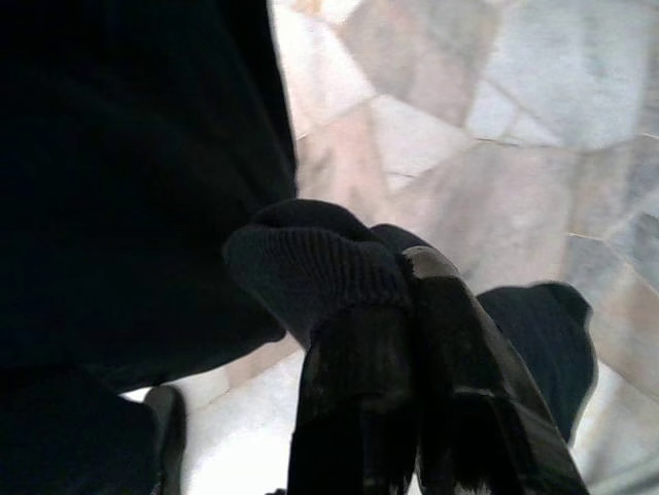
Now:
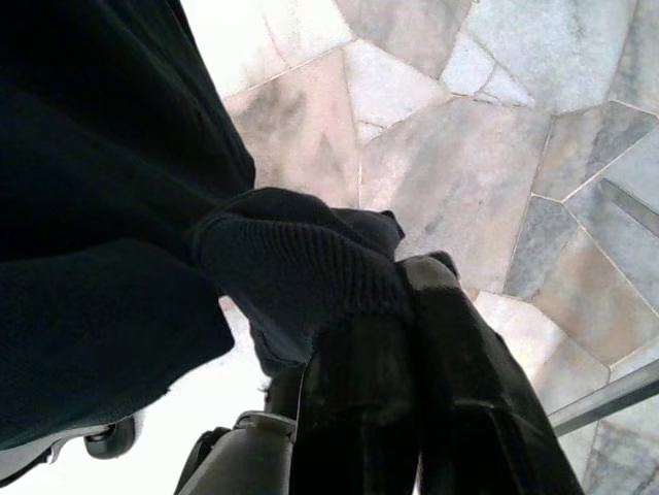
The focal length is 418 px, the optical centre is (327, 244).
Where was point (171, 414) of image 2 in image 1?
[214, 481]
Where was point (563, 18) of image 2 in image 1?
[582, 59]
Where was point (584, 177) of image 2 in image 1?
[623, 214]
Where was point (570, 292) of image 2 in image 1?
[623, 333]
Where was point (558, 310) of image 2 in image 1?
[612, 354]
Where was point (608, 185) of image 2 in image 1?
[649, 219]
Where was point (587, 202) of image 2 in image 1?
[629, 239]
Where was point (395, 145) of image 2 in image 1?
[426, 194]
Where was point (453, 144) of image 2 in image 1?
[483, 189]
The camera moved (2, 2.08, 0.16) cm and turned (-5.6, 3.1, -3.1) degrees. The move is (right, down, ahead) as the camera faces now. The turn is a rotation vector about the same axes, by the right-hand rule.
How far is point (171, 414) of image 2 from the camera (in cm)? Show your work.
In image 1: (214, 481)
Lens distortion: small
Without the rotation = (214, 481) rotated by (5.6, -3.1, 3.1) degrees = (184, 426)
Disparity in x = 184 - 171 = 13 px
Pixels from centre = 184 - 327 = -143 px
Depth = (focal length * move right - pixels from centre * move ahead) / disparity = (418 * 2 - (-143) * 0.16) / 13 = (836 - (-22.88)) / 13 = 858.88 / 13 = 66.1 cm
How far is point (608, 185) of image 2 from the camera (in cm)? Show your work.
In image 1: (649, 219)
Lens distortion: small
Without the rotation = (649, 219) rotated by (5.6, -3.1, 3.1) degrees = (619, 196)
Disparity in x = 619 - 608 = 11 px
Pixels from centre = 619 - 327 = 292 px
Depth = (focal length * move right - pixels from centre * move ahead) / disparity = (418 * 2 - 292 * 0.16) / 11 = (836 - 46.72) / 11 = 789.28 / 11 = 71.8 cm
